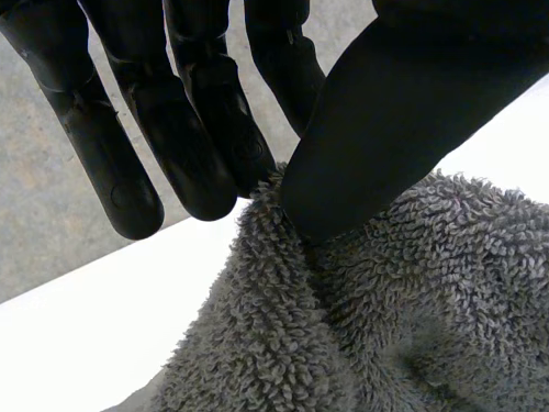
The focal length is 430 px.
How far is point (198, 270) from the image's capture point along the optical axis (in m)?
0.503

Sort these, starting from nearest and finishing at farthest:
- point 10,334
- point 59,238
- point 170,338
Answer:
1. point 170,338
2. point 10,334
3. point 59,238

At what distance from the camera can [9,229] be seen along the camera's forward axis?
1.925 feet

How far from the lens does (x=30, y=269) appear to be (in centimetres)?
60.6

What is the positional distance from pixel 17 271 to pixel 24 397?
27.4 cm

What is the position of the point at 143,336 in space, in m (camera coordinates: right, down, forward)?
(-0.129, 0.129, 0.414)

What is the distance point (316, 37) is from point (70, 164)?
1.441 feet

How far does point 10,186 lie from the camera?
57.9cm

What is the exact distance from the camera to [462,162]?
1.706ft

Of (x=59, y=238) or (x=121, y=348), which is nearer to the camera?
(x=121, y=348)

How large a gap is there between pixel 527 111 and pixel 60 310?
0.669m

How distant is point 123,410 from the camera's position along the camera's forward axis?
0.256 meters

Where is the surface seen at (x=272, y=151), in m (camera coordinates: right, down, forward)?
(-0.003, -0.092, 0.733)

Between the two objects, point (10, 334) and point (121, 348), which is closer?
point (121, 348)

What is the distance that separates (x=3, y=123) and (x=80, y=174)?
115 mm

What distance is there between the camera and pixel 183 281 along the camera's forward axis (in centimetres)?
48.9

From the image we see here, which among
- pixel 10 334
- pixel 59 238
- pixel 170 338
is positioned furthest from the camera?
pixel 59 238

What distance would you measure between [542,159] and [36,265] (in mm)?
655

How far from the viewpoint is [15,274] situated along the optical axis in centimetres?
60.0

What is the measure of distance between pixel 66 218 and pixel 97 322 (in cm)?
21.7

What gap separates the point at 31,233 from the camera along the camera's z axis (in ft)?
1.967

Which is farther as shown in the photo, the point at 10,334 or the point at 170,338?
the point at 10,334

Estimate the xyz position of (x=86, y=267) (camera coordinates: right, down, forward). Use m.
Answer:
(-0.278, 0.091, 0.621)
